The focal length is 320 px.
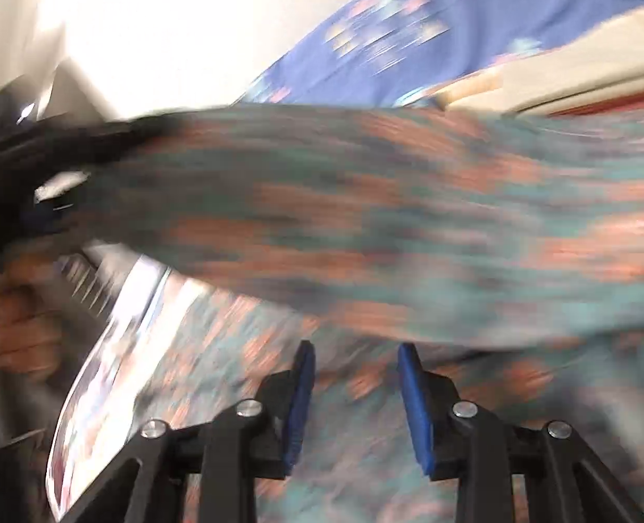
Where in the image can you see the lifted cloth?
[432,228]

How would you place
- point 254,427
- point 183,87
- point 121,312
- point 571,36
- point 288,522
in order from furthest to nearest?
1. point 183,87
2. point 121,312
3. point 571,36
4. point 288,522
5. point 254,427

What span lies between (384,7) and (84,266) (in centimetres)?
462.2

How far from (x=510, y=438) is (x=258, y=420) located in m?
0.065

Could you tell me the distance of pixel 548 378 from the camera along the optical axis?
0.091m

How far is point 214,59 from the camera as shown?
1223 millimetres

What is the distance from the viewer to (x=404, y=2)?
712mm

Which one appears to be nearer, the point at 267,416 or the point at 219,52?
the point at 267,416

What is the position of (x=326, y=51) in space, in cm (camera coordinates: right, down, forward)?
(-0.1, -70.9, 91.6)

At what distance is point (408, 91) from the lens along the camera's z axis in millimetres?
812

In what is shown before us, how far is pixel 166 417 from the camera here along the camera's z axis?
259mm

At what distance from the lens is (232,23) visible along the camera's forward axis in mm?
1072

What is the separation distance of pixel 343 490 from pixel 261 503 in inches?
2.09

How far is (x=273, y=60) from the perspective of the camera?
1.129m

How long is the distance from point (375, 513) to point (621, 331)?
0.395ft

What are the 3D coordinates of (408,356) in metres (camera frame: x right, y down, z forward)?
(0.030, 0.034, 0.107)

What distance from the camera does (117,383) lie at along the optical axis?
590 mm

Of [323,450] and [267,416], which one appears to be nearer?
[267,416]
